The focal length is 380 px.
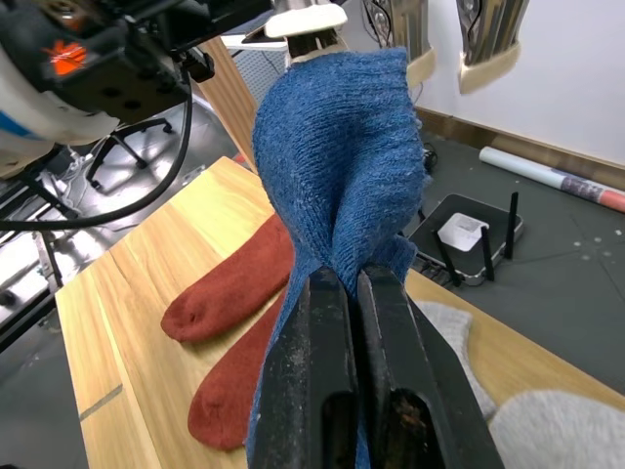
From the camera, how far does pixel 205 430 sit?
0.28 m

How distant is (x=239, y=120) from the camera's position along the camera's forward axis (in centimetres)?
45.3

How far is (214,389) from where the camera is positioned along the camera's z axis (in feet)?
0.99

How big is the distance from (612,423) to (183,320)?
12.84 inches

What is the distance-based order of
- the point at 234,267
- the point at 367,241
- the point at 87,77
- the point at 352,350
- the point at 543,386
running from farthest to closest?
the point at 234,267
the point at 543,386
the point at 87,77
the point at 367,241
the point at 352,350

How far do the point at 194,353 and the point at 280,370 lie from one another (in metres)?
0.32

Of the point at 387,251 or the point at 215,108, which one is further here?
the point at 215,108

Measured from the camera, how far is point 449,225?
1.12 m

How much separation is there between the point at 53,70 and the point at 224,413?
0.25 m

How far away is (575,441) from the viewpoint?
0.672 ft

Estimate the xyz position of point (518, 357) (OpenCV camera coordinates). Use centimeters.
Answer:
(13.4, 8.2, 24.5)

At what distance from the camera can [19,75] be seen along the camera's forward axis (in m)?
0.13

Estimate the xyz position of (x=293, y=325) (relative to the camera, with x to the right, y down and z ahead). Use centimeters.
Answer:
(-0.3, 1.8, 7.1)

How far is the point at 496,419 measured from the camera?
22.6cm

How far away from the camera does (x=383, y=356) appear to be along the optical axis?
0.205 feet

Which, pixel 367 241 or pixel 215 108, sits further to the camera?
pixel 215 108

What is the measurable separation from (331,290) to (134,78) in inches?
4.39
